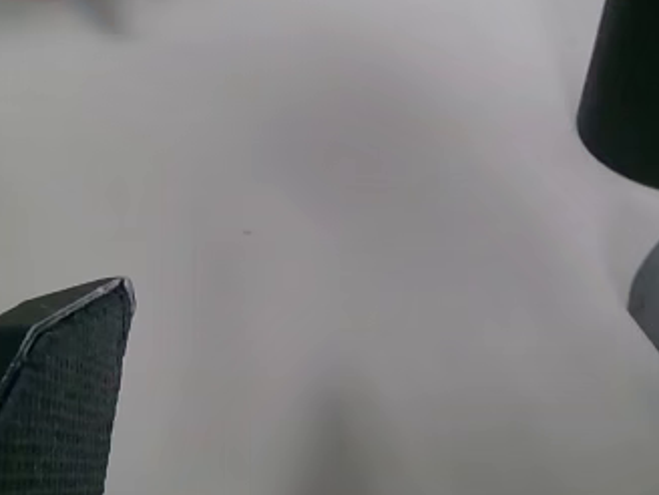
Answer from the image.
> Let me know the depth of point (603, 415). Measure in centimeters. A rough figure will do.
Approx. 17 centimeters
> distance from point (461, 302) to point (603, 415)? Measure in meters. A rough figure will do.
Approx. 0.04 meters
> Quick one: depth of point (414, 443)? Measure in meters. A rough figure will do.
Approx. 0.17 meters
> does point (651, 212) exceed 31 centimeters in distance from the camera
No
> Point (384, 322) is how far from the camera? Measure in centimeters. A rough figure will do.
Approx. 19 centimeters
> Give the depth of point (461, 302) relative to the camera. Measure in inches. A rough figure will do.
Approx. 8 inches
